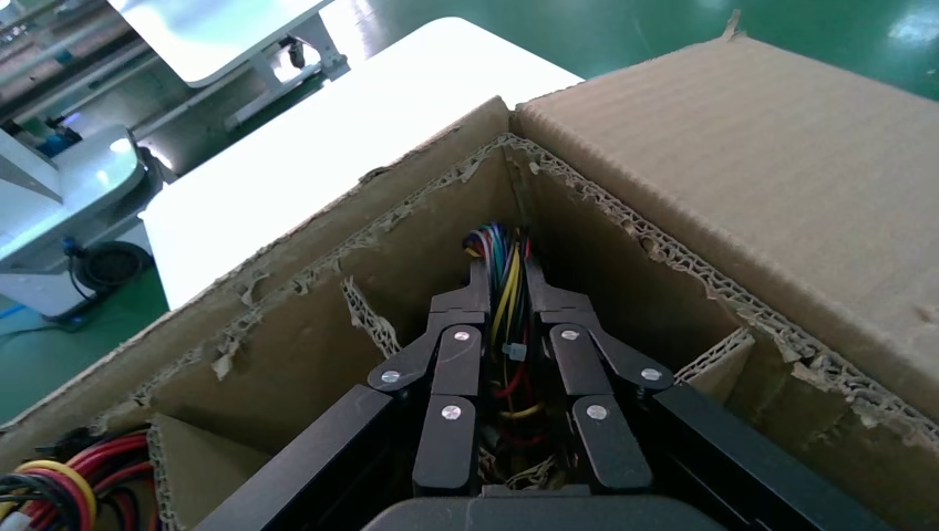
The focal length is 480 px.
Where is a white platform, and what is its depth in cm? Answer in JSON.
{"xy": [275, 177], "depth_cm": 68.1}
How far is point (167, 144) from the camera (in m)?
2.080
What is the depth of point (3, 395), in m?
1.496
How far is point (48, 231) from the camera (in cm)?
140.6
